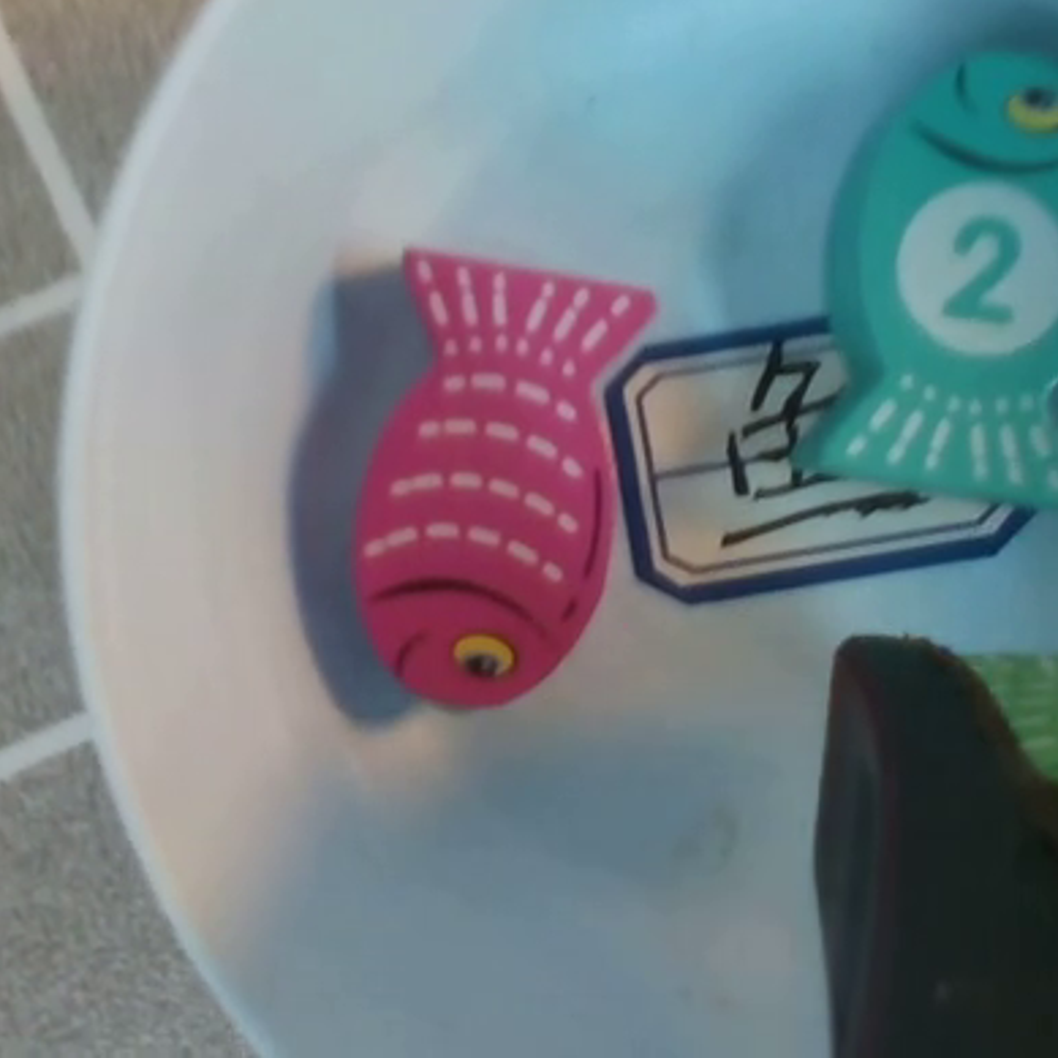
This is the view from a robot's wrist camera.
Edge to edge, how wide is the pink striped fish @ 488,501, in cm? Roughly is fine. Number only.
2
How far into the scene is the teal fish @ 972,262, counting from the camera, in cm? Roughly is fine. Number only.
14
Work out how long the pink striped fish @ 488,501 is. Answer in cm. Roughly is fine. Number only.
4
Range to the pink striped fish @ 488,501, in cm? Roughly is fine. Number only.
14
